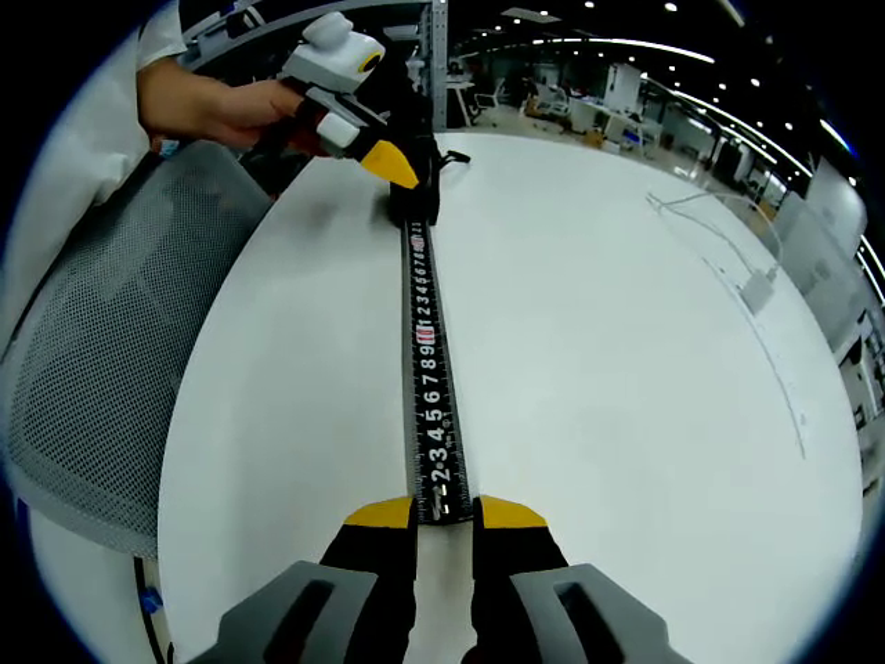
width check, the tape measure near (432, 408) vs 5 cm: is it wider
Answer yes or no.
no
